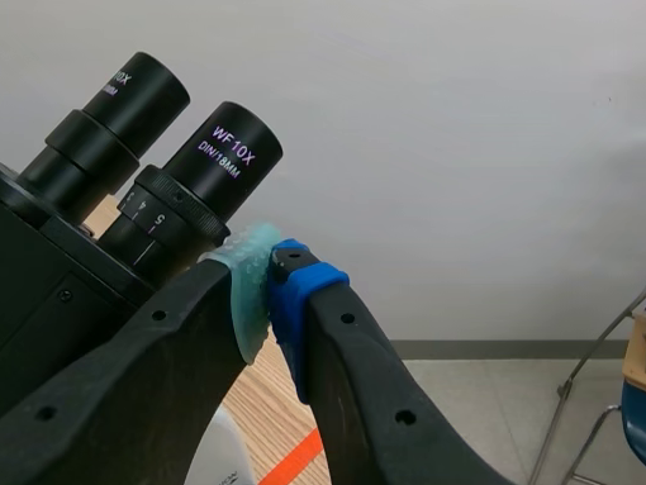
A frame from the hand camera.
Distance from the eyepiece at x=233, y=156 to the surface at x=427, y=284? 117.5 cm
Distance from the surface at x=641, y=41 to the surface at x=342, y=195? 63.1 cm
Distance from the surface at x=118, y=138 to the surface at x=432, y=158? 93.2 cm
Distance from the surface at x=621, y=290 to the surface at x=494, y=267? 35.4 cm
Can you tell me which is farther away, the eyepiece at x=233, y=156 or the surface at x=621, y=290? The surface at x=621, y=290
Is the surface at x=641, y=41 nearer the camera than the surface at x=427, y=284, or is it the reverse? The surface at x=641, y=41
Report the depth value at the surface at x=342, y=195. 109.8 cm
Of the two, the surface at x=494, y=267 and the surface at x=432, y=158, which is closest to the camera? The surface at x=432, y=158
